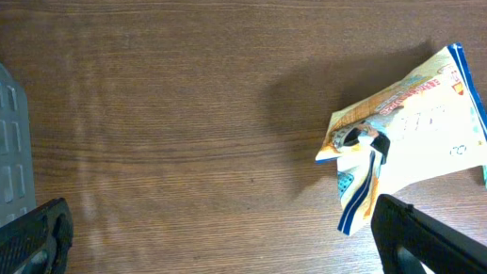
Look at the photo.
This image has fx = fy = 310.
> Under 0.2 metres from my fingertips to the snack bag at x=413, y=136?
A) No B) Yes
A
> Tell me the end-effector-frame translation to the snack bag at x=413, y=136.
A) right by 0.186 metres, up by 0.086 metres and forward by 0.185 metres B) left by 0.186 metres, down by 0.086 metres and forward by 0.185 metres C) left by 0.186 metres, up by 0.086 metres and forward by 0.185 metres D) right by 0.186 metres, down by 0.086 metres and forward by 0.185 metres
D
